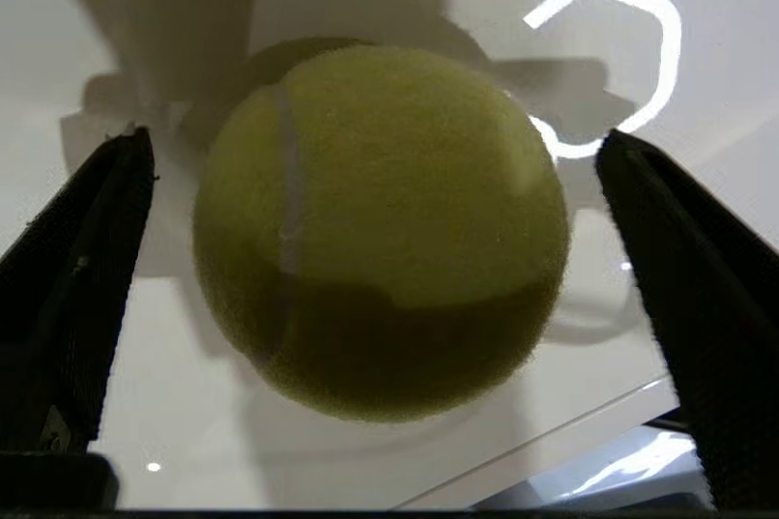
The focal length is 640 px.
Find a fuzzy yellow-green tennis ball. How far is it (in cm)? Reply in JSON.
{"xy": [383, 230], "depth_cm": 8.6}
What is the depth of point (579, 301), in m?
0.171
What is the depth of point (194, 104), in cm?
13.4
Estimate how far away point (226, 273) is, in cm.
9.2
